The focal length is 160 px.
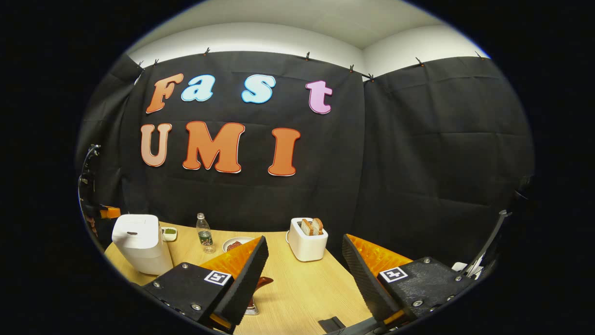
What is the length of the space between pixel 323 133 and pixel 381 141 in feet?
1.251

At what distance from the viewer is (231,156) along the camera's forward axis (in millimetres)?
837

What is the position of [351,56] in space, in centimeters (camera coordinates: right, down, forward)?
(64.7, -156.7, 137.3)

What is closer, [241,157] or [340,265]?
[340,265]

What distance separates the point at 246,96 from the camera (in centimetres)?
82.1

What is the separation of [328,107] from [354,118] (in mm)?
207

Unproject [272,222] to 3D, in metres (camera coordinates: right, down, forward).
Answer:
(-0.163, 0.401, 0.945)

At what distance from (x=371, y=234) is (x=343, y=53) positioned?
6.849 feet

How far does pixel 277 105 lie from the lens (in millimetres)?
881

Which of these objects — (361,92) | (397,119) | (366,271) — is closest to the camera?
(366,271)

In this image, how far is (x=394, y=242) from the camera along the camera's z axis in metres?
0.670

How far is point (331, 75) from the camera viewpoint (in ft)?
3.144

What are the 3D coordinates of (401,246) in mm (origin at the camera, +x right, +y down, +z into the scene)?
(568, 494, 615)

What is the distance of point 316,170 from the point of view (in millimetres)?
991

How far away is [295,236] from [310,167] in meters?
0.499

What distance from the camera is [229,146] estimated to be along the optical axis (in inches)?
32.60

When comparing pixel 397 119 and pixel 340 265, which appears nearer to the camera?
pixel 340 265

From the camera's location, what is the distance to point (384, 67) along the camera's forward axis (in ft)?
3.859

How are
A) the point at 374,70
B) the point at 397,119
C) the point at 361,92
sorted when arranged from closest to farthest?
the point at 397,119 → the point at 361,92 → the point at 374,70

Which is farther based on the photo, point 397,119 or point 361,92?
point 361,92

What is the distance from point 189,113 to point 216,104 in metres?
0.187

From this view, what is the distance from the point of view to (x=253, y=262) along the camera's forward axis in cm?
9.8

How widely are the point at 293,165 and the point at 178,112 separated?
0.849 m
